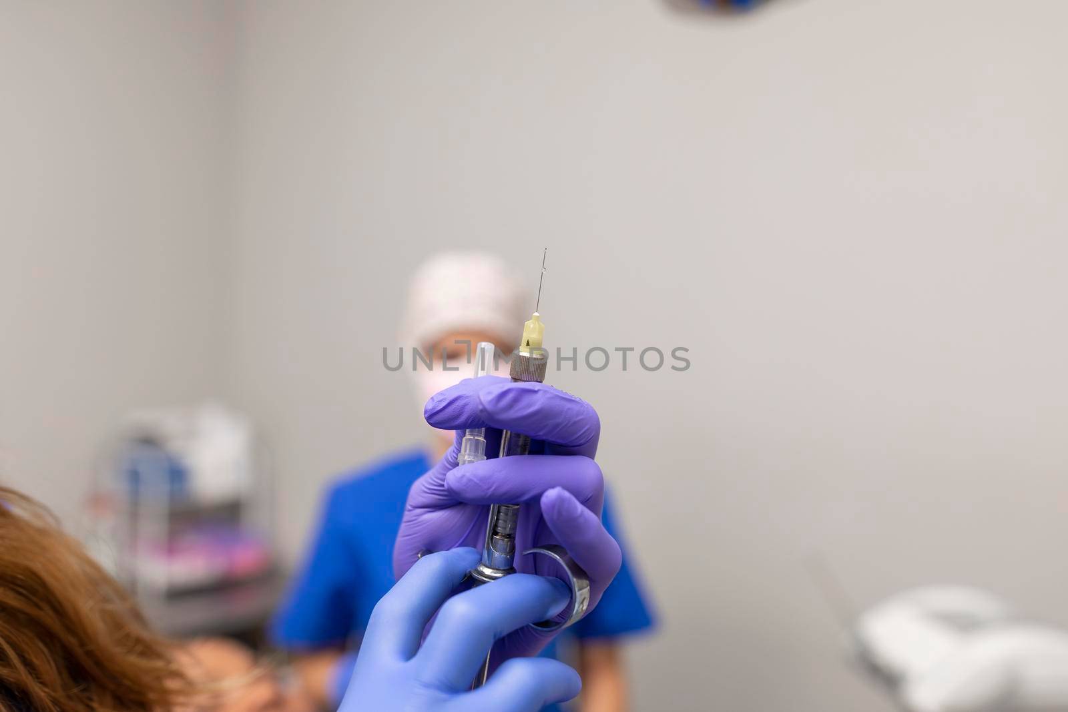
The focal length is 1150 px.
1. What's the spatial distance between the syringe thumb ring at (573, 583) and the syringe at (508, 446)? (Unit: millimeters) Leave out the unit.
56
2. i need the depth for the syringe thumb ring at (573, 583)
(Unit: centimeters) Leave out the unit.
42.0
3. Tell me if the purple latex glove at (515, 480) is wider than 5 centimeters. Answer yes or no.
yes
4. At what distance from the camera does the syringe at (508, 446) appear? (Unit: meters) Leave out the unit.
0.430
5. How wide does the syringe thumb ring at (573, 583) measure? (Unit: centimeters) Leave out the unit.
3.0
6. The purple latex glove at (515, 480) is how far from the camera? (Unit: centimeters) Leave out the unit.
41.4
